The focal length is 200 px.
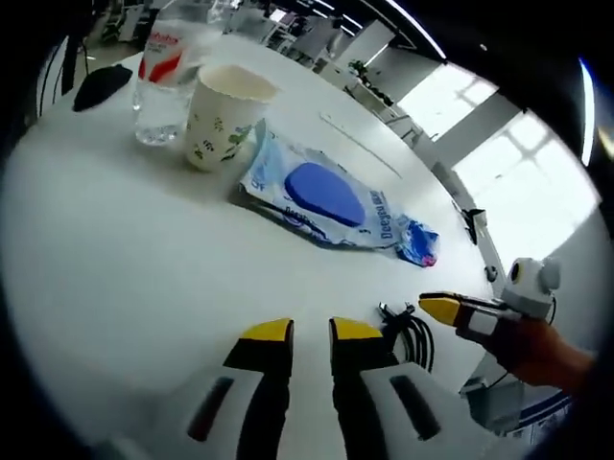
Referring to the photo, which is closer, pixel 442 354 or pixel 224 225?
pixel 224 225

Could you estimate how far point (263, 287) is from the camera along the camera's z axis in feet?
0.464

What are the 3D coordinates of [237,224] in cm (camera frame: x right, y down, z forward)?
(-6.0, -0.4, 15.5)

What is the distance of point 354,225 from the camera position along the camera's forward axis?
0.237m

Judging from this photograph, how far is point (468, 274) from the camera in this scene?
588 mm

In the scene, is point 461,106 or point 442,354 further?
point 461,106

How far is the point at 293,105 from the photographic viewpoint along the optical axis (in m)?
0.345

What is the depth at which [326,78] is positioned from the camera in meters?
2.420

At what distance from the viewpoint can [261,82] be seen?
139 mm

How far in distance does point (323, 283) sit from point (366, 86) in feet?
11.812

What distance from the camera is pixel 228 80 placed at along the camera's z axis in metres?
0.129

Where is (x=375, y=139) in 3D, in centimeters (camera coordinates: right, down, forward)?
(20.3, -28.8, 57.9)

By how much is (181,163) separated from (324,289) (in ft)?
0.564

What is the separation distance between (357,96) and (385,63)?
10.309 feet

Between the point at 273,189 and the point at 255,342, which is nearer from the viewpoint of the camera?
the point at 255,342

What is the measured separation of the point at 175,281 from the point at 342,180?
8.78 inches

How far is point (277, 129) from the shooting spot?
10.37 inches

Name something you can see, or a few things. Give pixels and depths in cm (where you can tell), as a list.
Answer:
- cable (413,335)
- small blue tissue packet (417,241): 33.5 cm
- blue lid (321,196): 21.7 cm
- white table (125,249)
- paper cup (223,115): 10.9 cm
- clear water bottle (163,81)
